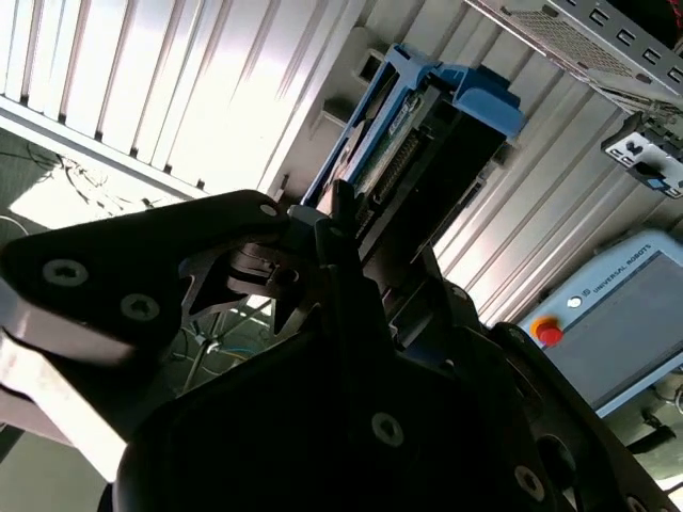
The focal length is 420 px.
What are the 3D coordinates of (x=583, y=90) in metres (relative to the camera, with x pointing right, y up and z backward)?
(0.252, 0.170, -0.432)

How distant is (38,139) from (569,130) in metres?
0.58

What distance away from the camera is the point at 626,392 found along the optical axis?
0.62 metres

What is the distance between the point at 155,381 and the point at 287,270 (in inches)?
2.05

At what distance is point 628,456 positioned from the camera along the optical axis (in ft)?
0.30

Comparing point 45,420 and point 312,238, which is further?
point 312,238

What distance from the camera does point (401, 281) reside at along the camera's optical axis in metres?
0.13

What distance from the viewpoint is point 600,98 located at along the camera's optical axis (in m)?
0.44

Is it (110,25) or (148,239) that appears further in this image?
(110,25)

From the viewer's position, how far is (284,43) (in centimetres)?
41.4

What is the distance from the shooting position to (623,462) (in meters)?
0.09

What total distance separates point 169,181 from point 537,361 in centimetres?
46.6

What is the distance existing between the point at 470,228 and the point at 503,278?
0.09 m

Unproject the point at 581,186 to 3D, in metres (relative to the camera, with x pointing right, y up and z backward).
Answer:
(0.279, 0.079, -0.485)

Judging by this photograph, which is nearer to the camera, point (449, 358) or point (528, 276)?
point (449, 358)

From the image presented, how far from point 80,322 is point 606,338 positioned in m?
0.64

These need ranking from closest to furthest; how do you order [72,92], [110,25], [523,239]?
1. [110,25]
2. [72,92]
3. [523,239]

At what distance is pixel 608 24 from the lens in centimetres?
24.9

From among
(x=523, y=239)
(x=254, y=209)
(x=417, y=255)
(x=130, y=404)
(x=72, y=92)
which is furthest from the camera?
(x=523, y=239)

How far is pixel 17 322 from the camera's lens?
0.210ft

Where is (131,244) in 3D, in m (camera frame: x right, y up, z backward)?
(-0.040, 0.002, -0.081)

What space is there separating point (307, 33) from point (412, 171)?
0.35m

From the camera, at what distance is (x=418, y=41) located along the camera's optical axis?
16.15 inches
